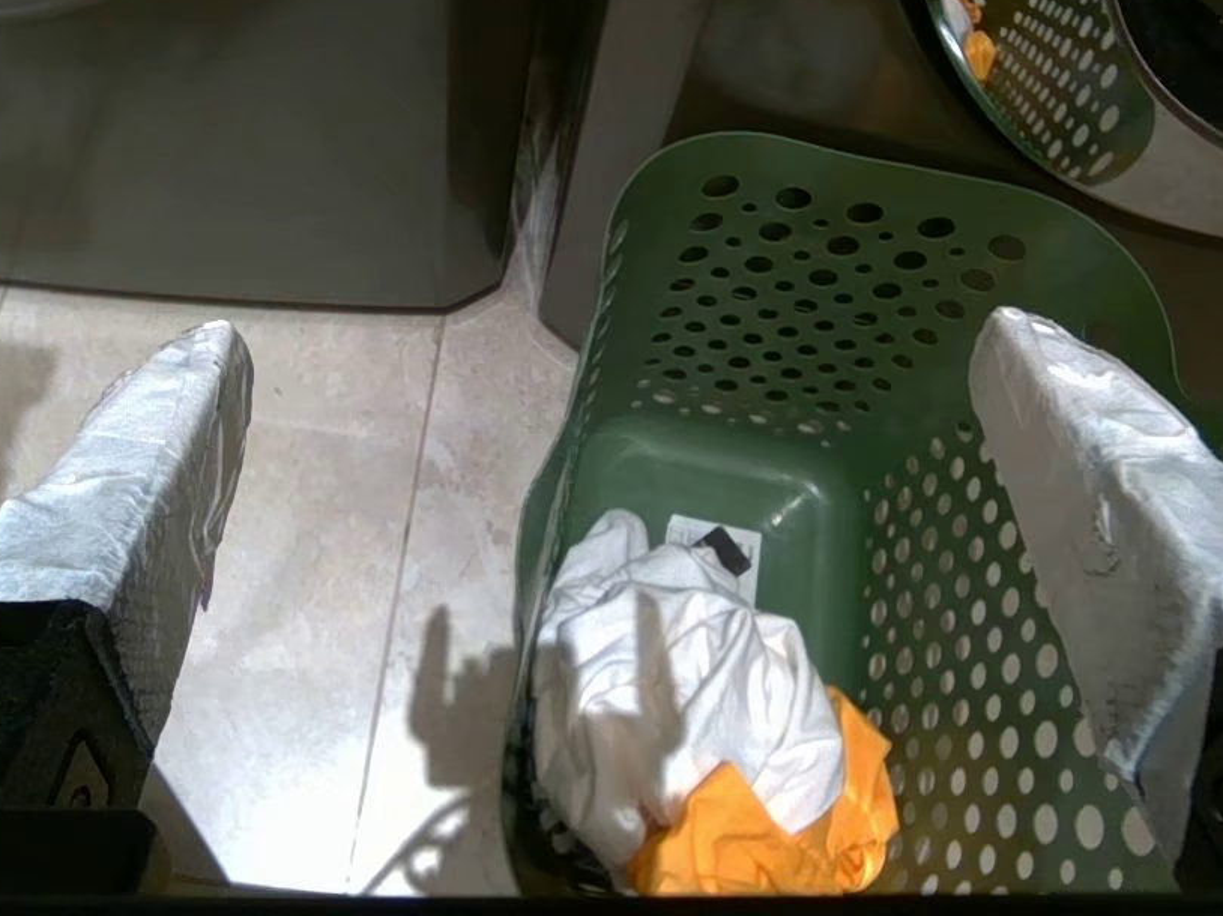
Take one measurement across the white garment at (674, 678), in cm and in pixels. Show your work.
Real span ~ 15.6 cm
Edges: (537, 710), (804, 648)
Apparent span = sqrt((804 - 537)**2 + (710 - 648)**2) = 274 px
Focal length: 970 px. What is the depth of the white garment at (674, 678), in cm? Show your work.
Depth = focal length * real span / apparent span = 970 * 15.6 / 274 = 55.2 cm
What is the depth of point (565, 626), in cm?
54.3
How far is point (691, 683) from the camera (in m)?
0.52
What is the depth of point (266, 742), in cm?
62.6
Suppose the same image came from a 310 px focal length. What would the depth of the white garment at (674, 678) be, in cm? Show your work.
Depth = focal length * real span / apparent span = 310 * 15.6 / 274 = 17.6 cm
